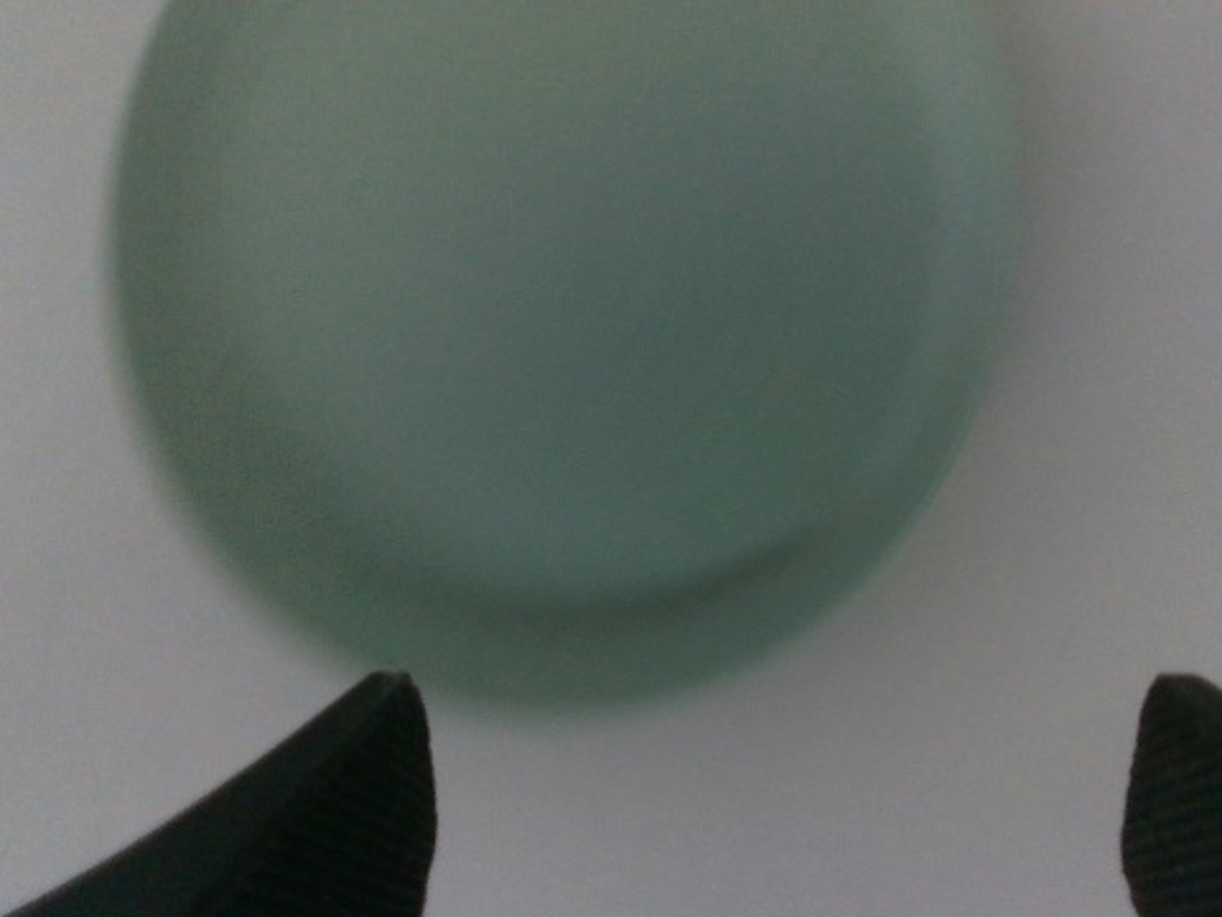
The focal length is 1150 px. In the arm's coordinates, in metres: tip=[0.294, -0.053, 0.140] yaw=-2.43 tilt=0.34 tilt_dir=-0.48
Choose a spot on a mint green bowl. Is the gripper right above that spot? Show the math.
Mint green bowl: pixel (566, 253)
Where the gripper would land: (826, 574)
Error right in the image: about -0.058 m
Error up in the image: about 0.070 m
Image right, in the arm's axes = (cos(yaw), sin(yaw)) = (cos(-2.43), sin(-2.43)) = (-0.757, -0.653)
Image up, in the arm's axes = (-sin(yaw), cos(yaw)) = (0.653, -0.757)
Move = error right * image right + error up * image up = -0.058 * (-0.757, -0.653) + 0.070 * (0.653, -0.757) = (0.090, -0.015) m
Goal = tip + move = (0.294, -0.053) + (0.090, -0.015) = (0.384, -0.068) m
Length of the move = sqrt(0.090^2 + (-0.015)^2) = 0.091 m
Lined up (within 0.02 m)? 0.091 >= 0.02, so no
